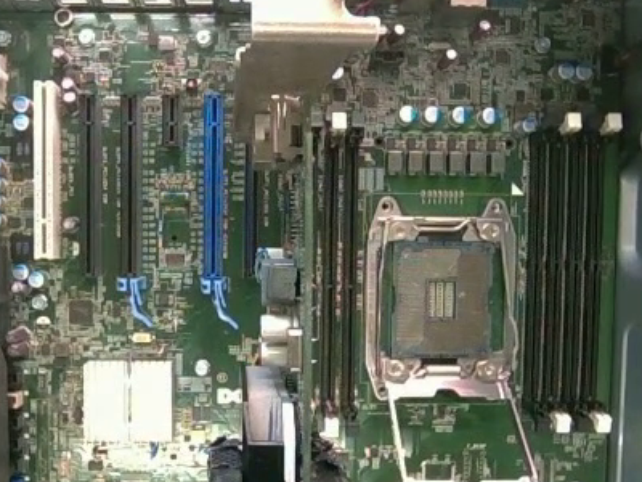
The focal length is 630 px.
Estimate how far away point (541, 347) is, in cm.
32.2
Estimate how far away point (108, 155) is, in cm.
31.6
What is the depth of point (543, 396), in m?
0.32
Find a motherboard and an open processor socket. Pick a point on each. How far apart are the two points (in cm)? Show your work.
Motherboard: at (164, 360), depth ≈ 32.0 cm
Open processor socket: at (435, 296), depth ≈ 32.0 cm
Difference across the image ≈ 14.1 cm
Depth difference = 32.0 - 32.0 = 0.0 cm
Total distance = √(difference across the image² + depth difference²) = √(14.1² + 0.0²) = 14.1 cm
